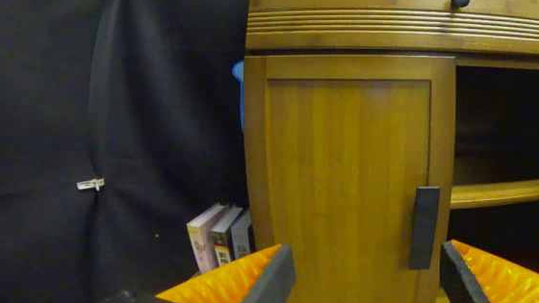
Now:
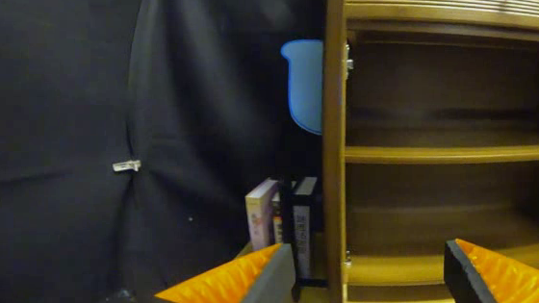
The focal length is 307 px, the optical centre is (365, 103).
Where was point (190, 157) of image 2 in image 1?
[150, 177]
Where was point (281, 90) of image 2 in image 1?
[234, 112]
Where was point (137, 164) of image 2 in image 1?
[99, 183]
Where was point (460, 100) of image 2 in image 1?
hidden
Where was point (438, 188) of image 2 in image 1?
hidden
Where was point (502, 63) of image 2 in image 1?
[469, 81]
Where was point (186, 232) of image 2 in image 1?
[153, 249]
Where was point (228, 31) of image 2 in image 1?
[181, 50]
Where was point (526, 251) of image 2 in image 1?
hidden
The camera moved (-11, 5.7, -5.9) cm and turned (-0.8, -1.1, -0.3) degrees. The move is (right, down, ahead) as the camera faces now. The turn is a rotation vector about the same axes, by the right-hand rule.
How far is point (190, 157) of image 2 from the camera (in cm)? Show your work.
Match in image 1: (150, 177)
Lens distortion: too large to triangulate
Depth by eye: about 86.3 cm
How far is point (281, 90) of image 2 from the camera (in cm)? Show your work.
Match in image 1: (234, 112)
Lens distortion: too large to triangulate
Depth by eye: about 88.0 cm
